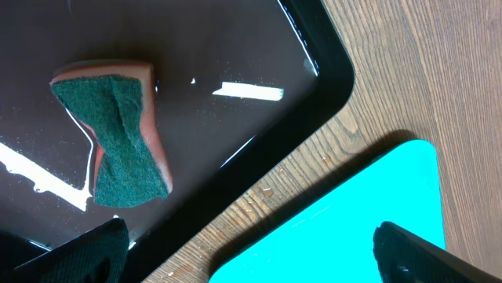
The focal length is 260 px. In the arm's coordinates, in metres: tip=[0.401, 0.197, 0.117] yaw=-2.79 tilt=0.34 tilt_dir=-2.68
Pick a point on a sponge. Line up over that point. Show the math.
Sponge: at (103, 93)
Spot straight below the gripper: (200, 126)
Offset right in the picture ≈ -0.055 m
Offset up in the picture ≈ 0.035 m
Picture right, in the arm's axes = (cos(yaw), sin(yaw)) = (cos(-2.79), sin(-2.79)) = (-0.939, -0.344)
Picture up, in the arm's axes = (-sin(yaw), cos(yaw)) = (0.344, -0.939)
Move = offset right × picture right + offset up × picture up = -0.055 × (-0.939, -0.344) + 0.035 × (0.344, -0.939) = (0.064, -0.014) m
Goal = tip + move = (0.401, 0.197) + (0.064, -0.014) = (0.465, 0.183) m
Distance to move = √(0.064² + (-0.014)²) = 0.066 m
Lined up before moving (within 0.02 m)? 0.066 ≥ 0.02, so no
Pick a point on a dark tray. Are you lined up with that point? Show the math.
Dark tray: at (215, 42)
Spot straight below the gripper: (200, 126)
Offset right in the picture ≈ 0.015 m
Offset up in the picture ≈ 0.061 m
Picture right, in the arm's axes = (cos(yaw), sin(yaw)) = (cos(-2.79), sin(-2.79)) = (-0.939, -0.344)
Picture up, in the arm's axes = (-sin(yaw), cos(yaw)) = (0.344, -0.939)
Move = offset right × picture right + offset up × picture up = 0.015 × (-0.939, -0.344) + 0.061 × (0.344, -0.939) = (0.007, -0.062) m
Goal = tip + move = (0.401, 0.197) + (0.007, -0.062) = (0.408, 0.135) m
Distance to move = √(0.007² + (-0.062)²) = 0.062 m
Lined up (within 0.02 m)? 0.062 ≥ 0.02, so no
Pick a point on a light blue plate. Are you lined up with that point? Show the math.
Light blue plate: at (316, 250)
Spot straight below the gripper: (200, 126)
Offset right in the picture ≈ 0.131 m
Offset up in the picture ≈ -0.178 m
Picture right, in the arm's axes = (cos(yaw), sin(yaw)) = (cos(-2.79), sin(-2.79)) = (-0.939, -0.344)
Picture up, in the arm's axes = (-sin(yaw), cos(yaw)) = (0.344, -0.939)
Move = offset right × picture right + offset up × picture up = 0.131 × (-0.939, -0.344) + (-0.178) × (0.344, -0.939) = (-0.184, 0.122) m
Goal = tip + move = (0.401, 0.197) + (-0.184, 0.122) = (0.217, 0.319) m
Distance to move = √((-0.184)² + 0.122²) = 0.221 m
Lined up (within 0.02 m)? 0.221 ≥ 0.02, so no
